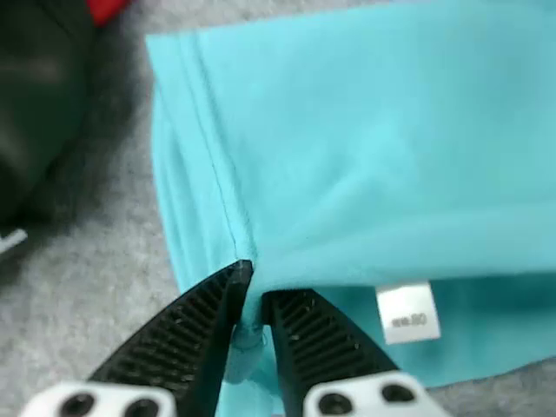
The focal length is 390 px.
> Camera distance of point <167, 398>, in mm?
72 millimeters
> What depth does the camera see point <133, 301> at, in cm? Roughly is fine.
16 centimeters
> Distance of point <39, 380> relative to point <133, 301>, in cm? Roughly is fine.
5 centimeters
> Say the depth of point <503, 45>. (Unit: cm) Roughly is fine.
14 centimeters
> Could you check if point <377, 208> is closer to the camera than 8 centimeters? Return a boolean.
false
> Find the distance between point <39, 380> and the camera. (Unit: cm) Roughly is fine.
16 centimeters
